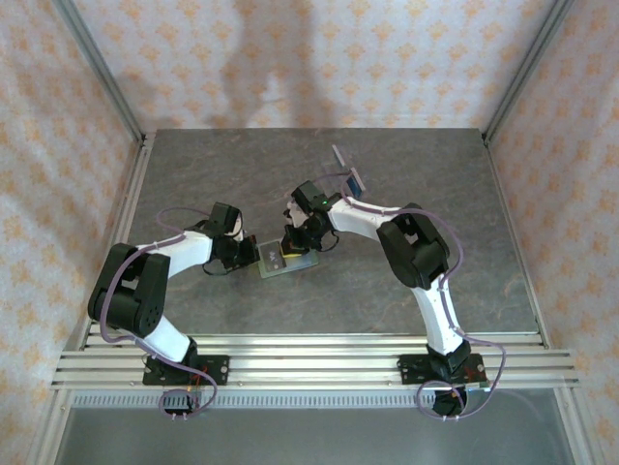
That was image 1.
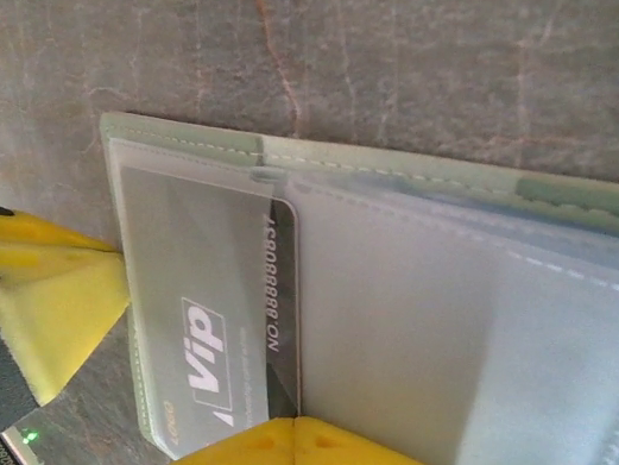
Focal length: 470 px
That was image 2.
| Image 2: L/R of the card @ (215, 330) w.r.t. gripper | Left |
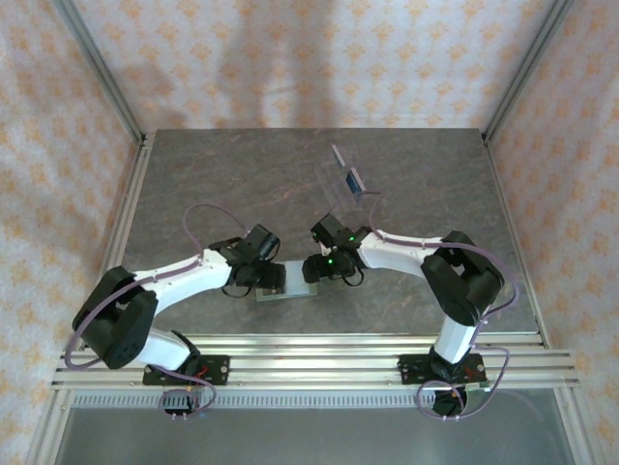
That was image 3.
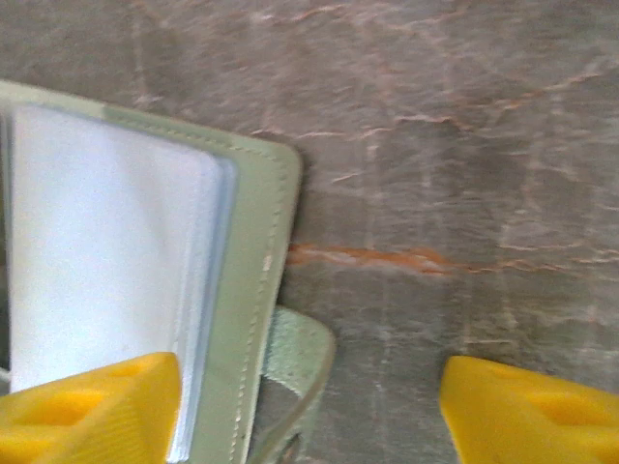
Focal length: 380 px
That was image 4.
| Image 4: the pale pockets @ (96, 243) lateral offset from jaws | Left: 6 centimeters |
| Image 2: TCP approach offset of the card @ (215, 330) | 2 centimeters |
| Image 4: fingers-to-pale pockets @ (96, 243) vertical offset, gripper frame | Up: 2 centimeters |
